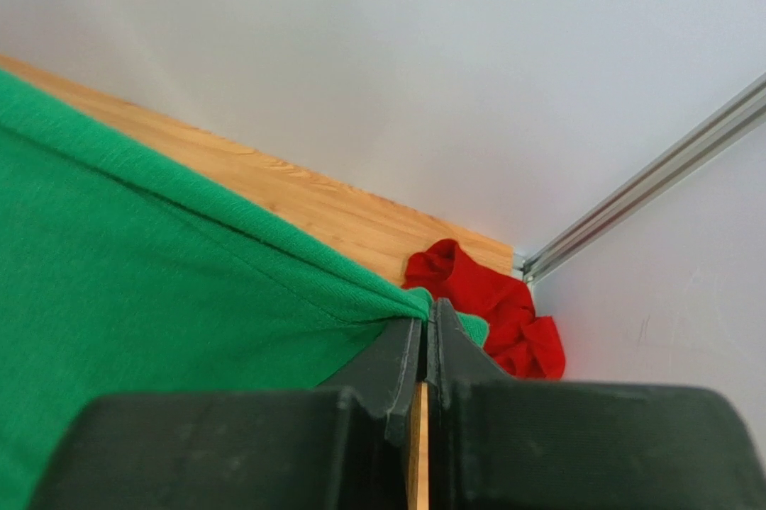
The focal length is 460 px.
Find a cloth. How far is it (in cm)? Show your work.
Pixel: (487, 295)
Edge pixels: (424, 252), (564, 367)
Size in pixels = sqrt((564 - 424)^2 + (367 - 252)^2) = 181 px
Real size ≈ 26.3 cm
Distance = focal length * real size / size in pixels = 460 * 26.3 / 181 = 66.8 cm
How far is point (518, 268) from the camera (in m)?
0.81
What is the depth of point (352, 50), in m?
0.52
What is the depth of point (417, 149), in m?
0.64
